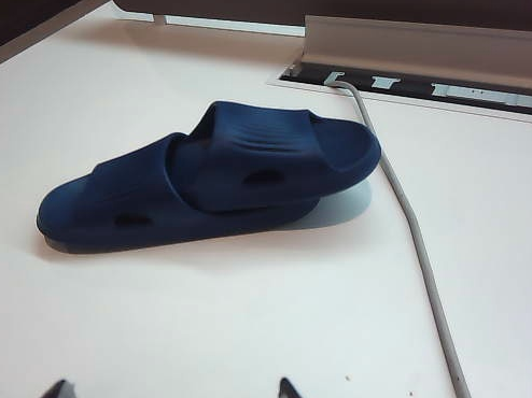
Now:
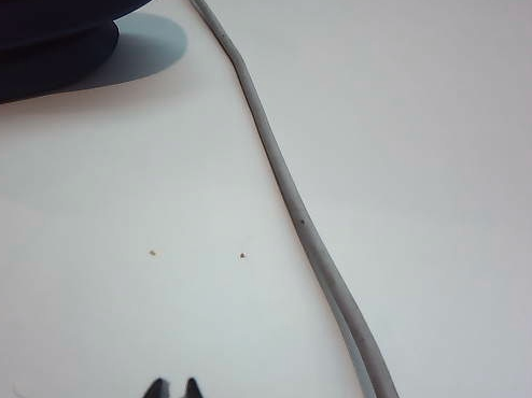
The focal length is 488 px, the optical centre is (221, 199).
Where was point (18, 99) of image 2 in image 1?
[250, 232]
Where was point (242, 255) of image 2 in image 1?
[411, 393]
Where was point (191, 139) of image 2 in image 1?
[374, 288]
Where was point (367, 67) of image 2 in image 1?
[524, 240]
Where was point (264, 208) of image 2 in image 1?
[428, 359]
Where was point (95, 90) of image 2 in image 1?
[302, 232]
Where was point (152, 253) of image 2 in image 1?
[346, 377]
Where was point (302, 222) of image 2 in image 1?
[458, 378]
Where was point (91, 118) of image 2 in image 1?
[301, 257]
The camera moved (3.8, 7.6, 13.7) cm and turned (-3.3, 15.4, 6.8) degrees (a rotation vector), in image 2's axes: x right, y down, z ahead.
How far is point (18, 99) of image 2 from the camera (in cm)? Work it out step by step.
Match in image 1: (250, 232)
Lens distortion: small
With the camera's turn undone = (250, 232) rotated by (3.3, -15.4, -6.8) degrees = (120, 208)
Parallax in y = 208 - 99 = 109 px
Pixels from centre = 208 - 199 = 9 px
Depth = (focal length * move down - pixels from centre * move ahead) / parallax = (488 * 7.6 - 9 * 13.7) / 109 = (3708.8 - 123.3) / 109 = 3585.5 / 109 = 32.9 cm
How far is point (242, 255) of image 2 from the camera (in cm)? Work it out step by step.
Match in image 1: (411, 393)
Lens distortion: small
With the camera's turn undone = (411, 393) rotated by (3.3, -15.4, -6.8) degrees = (287, 335)
Parallax in y = 335 - 255 = 80 px
Pixels from centre = 335 - 199 = 136 px
Depth = (focal length * move down - pixels from centre * move ahead) / parallax = (488 * 7.6 - 136 * 13.7) / 80 = (3708.8 - 1863.2) / 80 = 1845.6 / 80 = 23.1 cm
